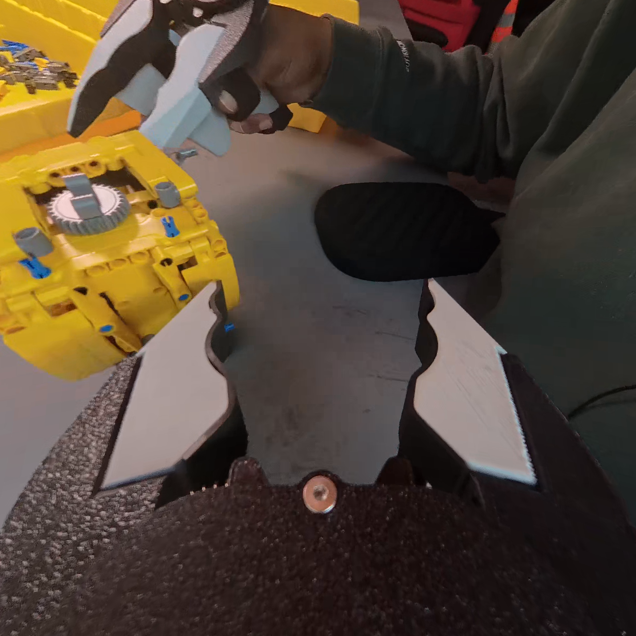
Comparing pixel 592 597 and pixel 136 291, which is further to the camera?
pixel 136 291

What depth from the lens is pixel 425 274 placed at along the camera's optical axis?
26.6 centimetres

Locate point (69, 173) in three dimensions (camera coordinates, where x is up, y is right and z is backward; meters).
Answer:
(0.065, -0.110, -0.133)

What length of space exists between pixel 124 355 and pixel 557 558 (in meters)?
0.163

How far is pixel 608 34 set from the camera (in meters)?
0.179

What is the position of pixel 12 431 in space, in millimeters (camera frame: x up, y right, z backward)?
(-62, -168, -172)

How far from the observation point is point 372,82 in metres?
0.267

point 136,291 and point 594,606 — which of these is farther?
point 136,291

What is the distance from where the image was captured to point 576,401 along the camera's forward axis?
14.8cm

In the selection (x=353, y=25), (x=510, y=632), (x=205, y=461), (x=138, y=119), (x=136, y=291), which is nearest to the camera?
(x=510, y=632)

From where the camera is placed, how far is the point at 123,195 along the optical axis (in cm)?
13.0

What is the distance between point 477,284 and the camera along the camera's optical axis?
0.261 meters

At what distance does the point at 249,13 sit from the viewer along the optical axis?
16.8cm

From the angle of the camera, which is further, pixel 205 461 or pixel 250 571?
pixel 205 461

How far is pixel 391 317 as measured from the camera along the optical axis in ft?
0.797

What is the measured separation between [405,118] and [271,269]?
21.5cm

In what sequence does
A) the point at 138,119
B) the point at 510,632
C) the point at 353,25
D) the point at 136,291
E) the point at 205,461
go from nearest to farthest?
the point at 510,632, the point at 205,461, the point at 136,291, the point at 353,25, the point at 138,119

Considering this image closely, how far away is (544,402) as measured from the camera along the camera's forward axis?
72 mm

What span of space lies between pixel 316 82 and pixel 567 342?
0.284 m

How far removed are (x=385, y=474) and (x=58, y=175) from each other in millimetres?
177

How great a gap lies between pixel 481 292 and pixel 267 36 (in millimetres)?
262

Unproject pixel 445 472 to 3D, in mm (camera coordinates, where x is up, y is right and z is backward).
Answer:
(-35, 29, -67)

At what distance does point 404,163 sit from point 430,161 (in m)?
0.043
